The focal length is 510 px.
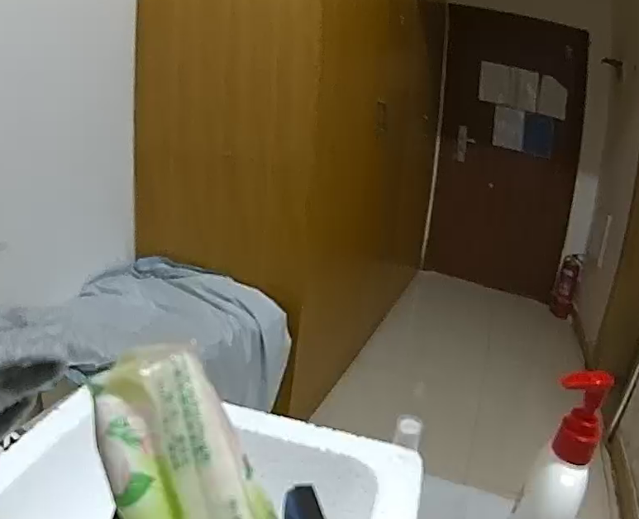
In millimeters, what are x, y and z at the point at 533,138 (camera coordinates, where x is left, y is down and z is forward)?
(-1556, -922, 3371)

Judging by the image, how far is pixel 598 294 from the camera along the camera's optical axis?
8.896 ft

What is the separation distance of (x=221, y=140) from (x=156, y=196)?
295mm

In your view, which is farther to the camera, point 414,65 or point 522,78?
point 522,78

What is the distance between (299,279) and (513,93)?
274.8cm

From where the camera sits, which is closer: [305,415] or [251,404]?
[251,404]

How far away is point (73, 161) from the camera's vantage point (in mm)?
1257

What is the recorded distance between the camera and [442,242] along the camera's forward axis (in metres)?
3.777

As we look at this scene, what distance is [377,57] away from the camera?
1763 mm

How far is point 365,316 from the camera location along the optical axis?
92.11 inches

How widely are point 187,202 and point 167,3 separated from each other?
0.627 metres

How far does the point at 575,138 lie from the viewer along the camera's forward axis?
3252 millimetres

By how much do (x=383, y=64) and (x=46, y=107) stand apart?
1254 millimetres

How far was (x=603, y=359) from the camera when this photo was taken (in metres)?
2.467

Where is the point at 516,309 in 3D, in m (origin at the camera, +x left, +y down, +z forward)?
(-1.380, 0.286, 3.345)

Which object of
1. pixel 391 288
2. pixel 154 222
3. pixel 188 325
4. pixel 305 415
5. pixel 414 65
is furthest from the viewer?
pixel 391 288

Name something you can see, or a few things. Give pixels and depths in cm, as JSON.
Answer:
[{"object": "green tissue pack", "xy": [192, 492], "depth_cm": 8.9}, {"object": "pump bottle", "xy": [539, 517], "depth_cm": 24.9}]

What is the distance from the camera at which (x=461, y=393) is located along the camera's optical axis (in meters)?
2.145
